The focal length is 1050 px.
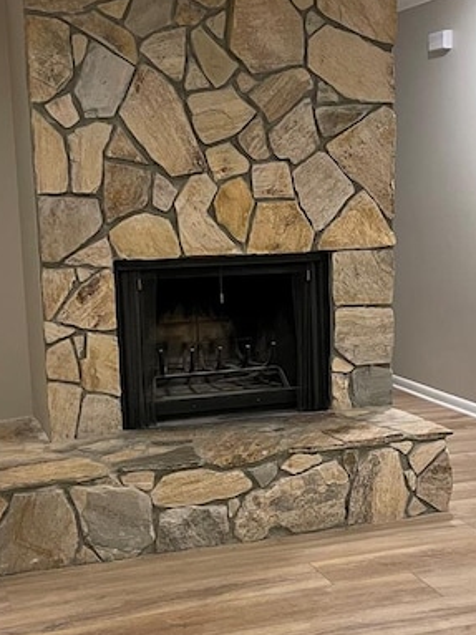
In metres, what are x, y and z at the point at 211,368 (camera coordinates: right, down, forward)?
(-0.11, 0.22, 4.41)

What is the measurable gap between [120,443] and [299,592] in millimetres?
944

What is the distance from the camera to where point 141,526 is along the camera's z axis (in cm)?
368

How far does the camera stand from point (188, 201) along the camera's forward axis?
3972mm

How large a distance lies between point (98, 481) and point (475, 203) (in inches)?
109

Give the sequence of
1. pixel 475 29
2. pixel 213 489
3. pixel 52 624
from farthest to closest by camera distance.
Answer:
1. pixel 475 29
2. pixel 213 489
3. pixel 52 624

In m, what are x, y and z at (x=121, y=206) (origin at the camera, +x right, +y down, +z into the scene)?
(-0.43, -0.41, 3.90)

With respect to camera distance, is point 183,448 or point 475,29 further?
point 475,29

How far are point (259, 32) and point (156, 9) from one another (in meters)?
0.40

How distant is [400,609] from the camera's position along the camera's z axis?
3.18 m

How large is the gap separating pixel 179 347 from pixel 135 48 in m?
1.23

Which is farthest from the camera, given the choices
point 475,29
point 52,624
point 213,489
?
point 475,29

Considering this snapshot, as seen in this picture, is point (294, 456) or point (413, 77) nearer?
point (294, 456)

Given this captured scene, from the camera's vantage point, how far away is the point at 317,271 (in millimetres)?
4217

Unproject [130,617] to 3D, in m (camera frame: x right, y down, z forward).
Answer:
(-0.33, 0.92, 3.19)

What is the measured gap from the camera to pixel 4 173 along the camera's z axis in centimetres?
455

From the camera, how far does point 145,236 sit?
394cm

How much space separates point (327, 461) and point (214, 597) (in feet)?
2.53

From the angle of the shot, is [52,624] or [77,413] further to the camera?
[77,413]

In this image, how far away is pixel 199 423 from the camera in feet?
13.6

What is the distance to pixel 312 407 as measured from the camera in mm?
4292

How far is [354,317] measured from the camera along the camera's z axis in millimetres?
4251

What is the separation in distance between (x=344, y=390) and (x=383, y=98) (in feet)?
3.89
